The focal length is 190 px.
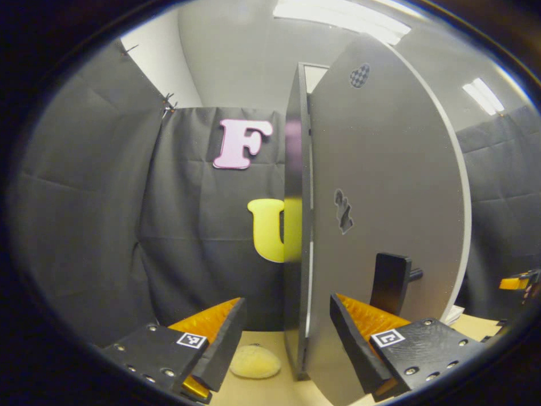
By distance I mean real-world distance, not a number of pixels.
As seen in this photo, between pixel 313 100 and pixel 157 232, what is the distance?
851 mm

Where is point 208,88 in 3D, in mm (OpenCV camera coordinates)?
(-938, -1863, 2042)

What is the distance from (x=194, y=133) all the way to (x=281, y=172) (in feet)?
1.85

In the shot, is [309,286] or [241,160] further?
[241,160]

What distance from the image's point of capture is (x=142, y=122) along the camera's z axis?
692mm

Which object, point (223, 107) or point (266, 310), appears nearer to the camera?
point (266, 310)

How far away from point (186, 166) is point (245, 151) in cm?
32.9

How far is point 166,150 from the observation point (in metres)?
0.85

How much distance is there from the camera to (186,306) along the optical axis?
678 mm

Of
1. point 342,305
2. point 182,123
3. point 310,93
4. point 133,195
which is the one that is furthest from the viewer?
point 182,123

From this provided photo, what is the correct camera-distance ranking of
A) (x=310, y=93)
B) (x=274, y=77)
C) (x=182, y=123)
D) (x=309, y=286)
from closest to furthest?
(x=309, y=286), (x=310, y=93), (x=182, y=123), (x=274, y=77)

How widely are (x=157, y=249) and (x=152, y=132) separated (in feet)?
2.31

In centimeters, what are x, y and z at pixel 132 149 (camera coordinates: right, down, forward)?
(-65.8, -28.5, 64.9)

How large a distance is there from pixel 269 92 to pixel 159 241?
2505 millimetres

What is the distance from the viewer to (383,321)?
73mm

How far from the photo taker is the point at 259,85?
2.03 metres

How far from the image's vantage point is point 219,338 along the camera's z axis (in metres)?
0.07

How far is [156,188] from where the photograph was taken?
30.93 inches

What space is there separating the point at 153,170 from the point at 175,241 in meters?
0.43

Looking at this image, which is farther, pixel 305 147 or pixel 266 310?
pixel 266 310

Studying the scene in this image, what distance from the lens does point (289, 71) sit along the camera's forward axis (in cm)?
172.0

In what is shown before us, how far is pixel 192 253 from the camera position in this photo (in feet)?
2.48

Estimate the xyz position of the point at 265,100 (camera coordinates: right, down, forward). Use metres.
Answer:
(-0.102, -1.739, 2.350)
